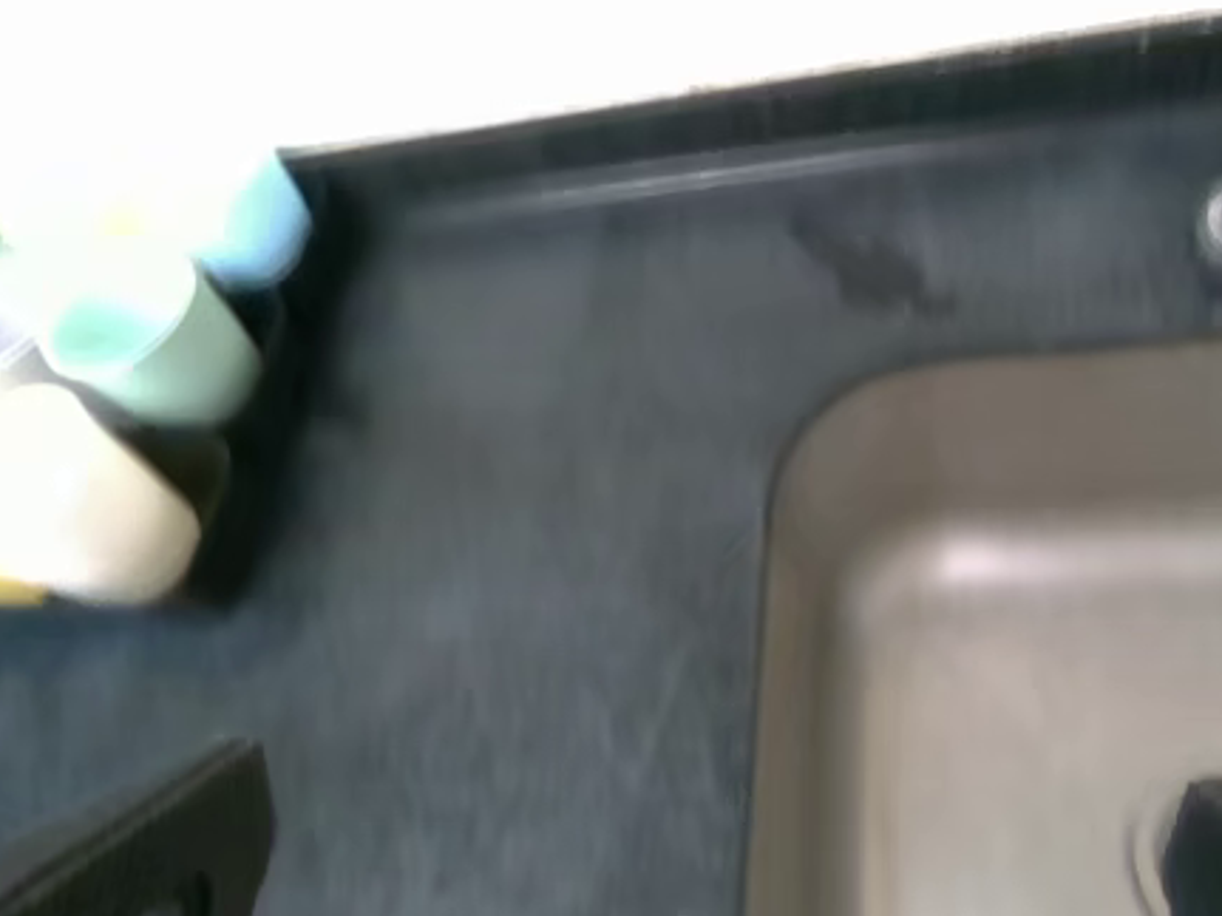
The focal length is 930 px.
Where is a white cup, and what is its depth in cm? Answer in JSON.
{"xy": [58, 517], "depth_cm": 36.1}
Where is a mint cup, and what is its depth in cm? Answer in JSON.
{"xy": [146, 341], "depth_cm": 40.2}
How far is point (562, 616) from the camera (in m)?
0.386
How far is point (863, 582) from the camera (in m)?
0.426
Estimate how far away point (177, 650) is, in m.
0.421
